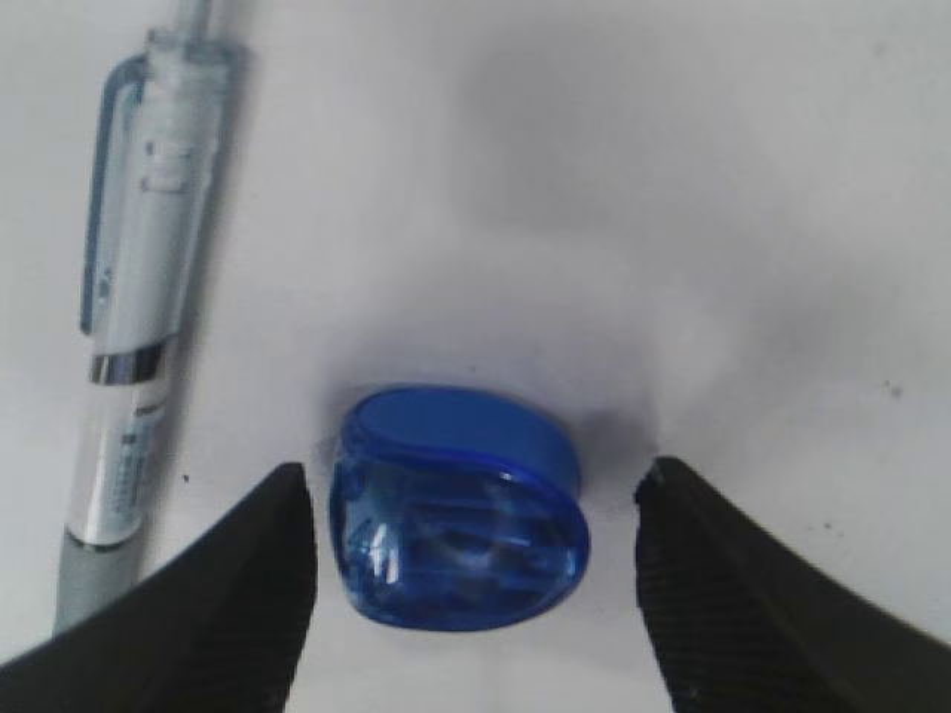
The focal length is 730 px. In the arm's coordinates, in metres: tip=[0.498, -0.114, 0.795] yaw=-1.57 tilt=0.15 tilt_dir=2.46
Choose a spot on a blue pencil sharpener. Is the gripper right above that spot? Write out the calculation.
Blue pencil sharpener: at (453, 513)
Where the gripper would land: (472, 480)
Error right in the picture ~ -0.002 m
Error up in the picture ~ 0.005 m (measured in the arm's xy plane; from this camera angle, the point appears below the landing spot)
Picture right, in the arm's axes = (cos(yaw), sin(yaw)) = (cos(-1.57), sin(-1.57)) = (0.001, -1.000)
Picture up, in the arm's axes = (-sin(yaw), cos(yaw)) = (1.000, 0.001)
Move = error right * picture right + error up * picture up = -0.002 * (0.001, -1.000) + 0.005 * (1.000, 0.001) = (0.005, 0.002) m
Target = tip + move = (0.498, -0.114) + (0.005, 0.002) = (0.503, -0.112) m
Distance to move = sqrt(0.005**2 + 0.002**2) = 0.005 m
Lined up (within 0.02 m)? 0.005 < 0.02, so yes
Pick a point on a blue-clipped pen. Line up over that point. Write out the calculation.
Blue-clipped pen: at (141, 342)
Where the gripper would land: (472, 480)
Error right in the picture ~ -0.048 m
Error up in the picture ~ 0.027 m
Picture right, in the arm's axes = (cos(yaw), sin(yaw)) = (cos(-1.57), sin(-1.57)) = (0.001, -1.000)
Picture up, in the arm's axes = (-sin(yaw), cos(yaw)) = (1.000, 0.001)
Move = error right * picture right + error up * picture up = -0.048 * (0.001, -1.000) + 0.027 * (1.000, 0.001) = (0.027, 0.048) m
Target = tip + move = (0.498, -0.114) + (0.027, 0.048) = (0.525, -0.066) m
Distance to move = sqrt(0.027**2 + 0.048**2) = 0.055 m
Lined up before moving (within 0.02 m)? 0.055 >= 0.02, so no
